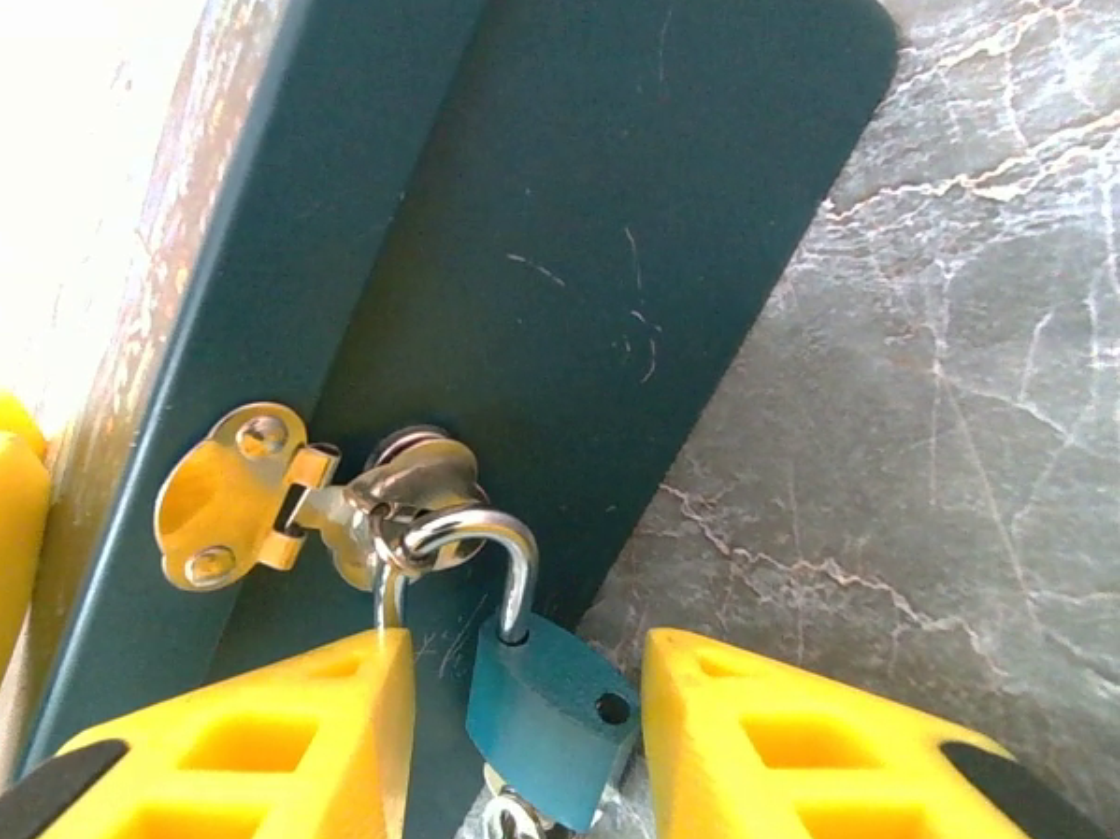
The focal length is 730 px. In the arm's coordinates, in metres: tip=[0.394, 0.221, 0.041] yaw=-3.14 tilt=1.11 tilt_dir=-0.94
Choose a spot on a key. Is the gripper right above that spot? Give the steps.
Key: at (513, 819)
Spot straight below the gripper: (556, 664)
Offset right in the picture ~ -0.031 m
Offset up in the picture ~ -0.025 m
Picture right, in the arm's axes = (cos(yaw), sin(yaw)) = (cos(-3.14), sin(-3.14)) = (-1.000, -0.002)
Picture up, in the arm's axes = (-sin(yaw), cos(yaw)) = (0.002, -1.000)
Move = offset right * picture right + offset up * picture up = -0.031 * (-1.000, -0.002) + (-0.025) * (0.002, -1.000) = (0.031, 0.025) m
Goal = tip + move = (0.394, 0.221) + (0.031, 0.025) = (0.425, 0.246) m
Length of the move = sqrt(0.031**2 + 0.025**2) = 0.040 m
Lined up (within 0.02 m)? 0.040 >= 0.02, so no
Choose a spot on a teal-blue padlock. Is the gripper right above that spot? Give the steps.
Teal-blue padlock: at (548, 712)
Spot straight below the gripper: (556, 664)
Offset right in the picture ~ -0.006 m
Offset up in the picture ~ -0.007 m
Picture right, in the arm's axes = (cos(yaw), sin(yaw)) = (cos(-3.14), sin(-3.14)) = (-1.000, -0.002)
Picture up, in the arm's axes = (-sin(yaw), cos(yaw)) = (0.002, -1.000)
Move = offset right * picture right + offset up * picture up = -0.006 * (-1.000, -0.002) + (-0.007) * (0.002, -1.000) = (0.006, 0.007) m
Goal = tip + move = (0.394, 0.221) + (0.006, 0.007) = (0.400, 0.228) m
Length of the move = sqrt(0.006**2 + 0.007**2) = 0.009 m
Lined up (within 0.02 m)? 0.009 < 0.02, so yes
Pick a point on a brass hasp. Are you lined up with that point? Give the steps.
Brass hasp: at (230, 490)
Spot straight below the gripper: (556, 664)
Offset right in the picture ~ -0.001 m
Offset up in the picture ~ 0.016 m
Picture right, in the arm's axes = (cos(yaw), sin(yaw)) = (cos(-3.14), sin(-3.14)) = (-1.000, -0.002)
Picture up, in the arm's axes = (-sin(yaw), cos(yaw)) = (0.002, -1.000)
Move = offset right * picture right + offset up * picture up = -0.001 * (-1.000, -0.002) + 0.016 * (0.002, -1.000) = (0.001, -0.016) m
Goal = tip + move = (0.394, 0.221) + (0.001, -0.016) = (0.395, 0.205) m
Length of the move = sqrt(0.001**2 + (-0.016)**2) = 0.016 m
Lined up (within 0.02 m)? 0.016 < 0.02, so yes
